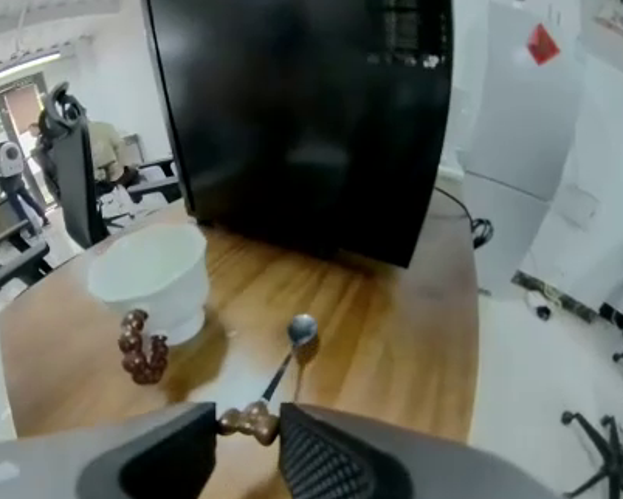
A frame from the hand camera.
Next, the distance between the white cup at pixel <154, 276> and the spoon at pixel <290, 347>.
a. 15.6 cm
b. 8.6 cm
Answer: a
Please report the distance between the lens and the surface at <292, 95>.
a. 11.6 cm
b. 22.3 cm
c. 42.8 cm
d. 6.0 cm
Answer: b
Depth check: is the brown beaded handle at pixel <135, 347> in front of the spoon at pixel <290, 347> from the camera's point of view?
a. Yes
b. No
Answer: a
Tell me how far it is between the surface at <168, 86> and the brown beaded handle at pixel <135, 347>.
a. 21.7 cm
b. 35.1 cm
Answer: b
